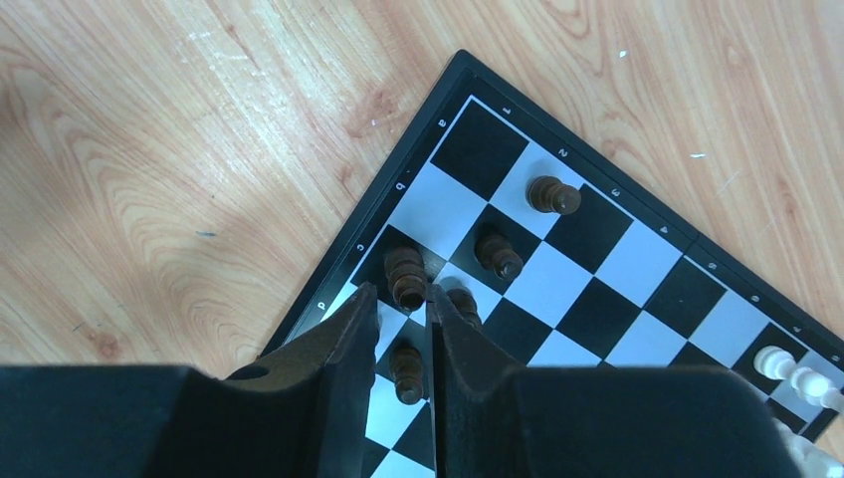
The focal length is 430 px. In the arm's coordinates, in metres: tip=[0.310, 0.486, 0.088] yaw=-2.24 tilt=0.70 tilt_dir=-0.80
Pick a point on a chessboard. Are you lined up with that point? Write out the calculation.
Chessboard: at (628, 294)
Where the gripper would land, going straight down: (399, 287)
Offset right in the image: about 0.113 m
Offset up in the image: about -0.018 m
Image right, in the arm's axes = (cos(yaw), sin(yaw)) = (cos(-2.24), sin(-2.24)) = (-0.620, -0.784)
Image up, in the arm's axes = (-sin(yaw), cos(yaw)) = (0.784, -0.620)
Move = offset right * image right + offset up * image up = 0.113 * (-0.620, -0.784) + (-0.018) * (0.784, -0.620) = (-0.084, -0.077) m
Target = tip + move = (0.310, 0.486) + (-0.084, -0.077) = (0.226, 0.409) m
Length of the move = sqrt((-0.084)^2 + (-0.077)^2) = 0.114 m
Lined up (within 0.02 m)? 0.114 >= 0.02, so no
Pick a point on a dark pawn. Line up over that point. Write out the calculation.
Dark pawn: at (552, 196)
Where the gripper would land, going straight down: (399, 287)
Offset right in the image: about 0.062 m
Offset up in the image: about 0.031 m
Image right, in the arm's axes = (cos(yaw), sin(yaw)) = (cos(-2.24), sin(-2.24)) = (-0.620, -0.784)
Image up, in the arm's axes = (-sin(yaw), cos(yaw)) = (0.784, -0.620)
Move = offset right * image right + offset up * image up = 0.062 * (-0.620, -0.784) + 0.031 * (0.784, -0.620) = (-0.014, -0.068) m
Target = tip + move = (0.310, 0.486) + (-0.014, -0.068) = (0.296, 0.418) m
Length of the move = sqrt((-0.014)^2 + (-0.068)^2) = 0.069 m
Lined up to begin with (within 0.02 m)? 0.069 >= 0.02, so no
